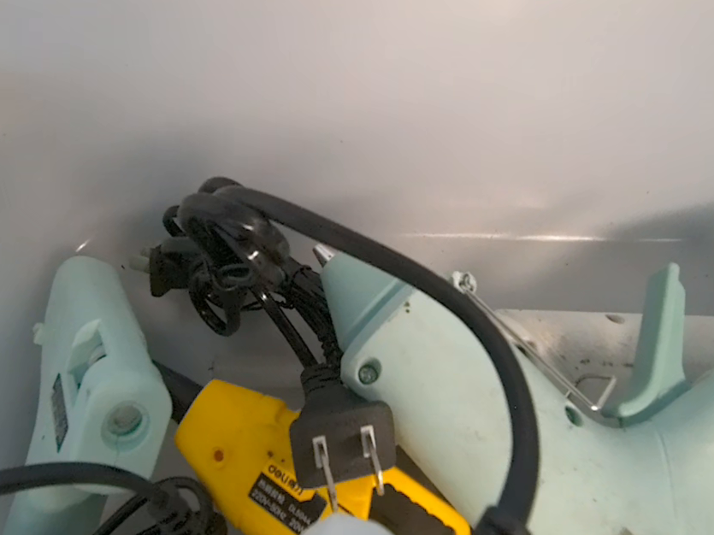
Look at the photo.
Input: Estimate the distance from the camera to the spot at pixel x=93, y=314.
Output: 17.9 cm.
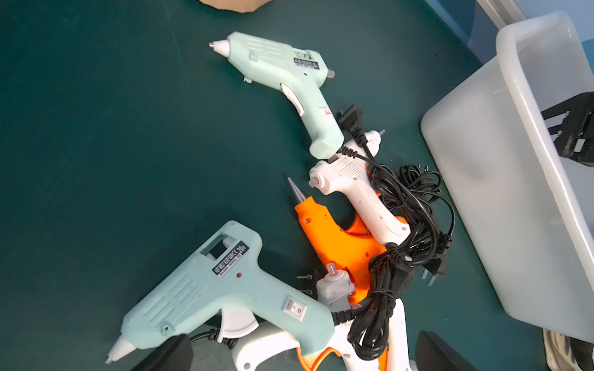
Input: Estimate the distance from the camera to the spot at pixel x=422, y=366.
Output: 7.4 cm.
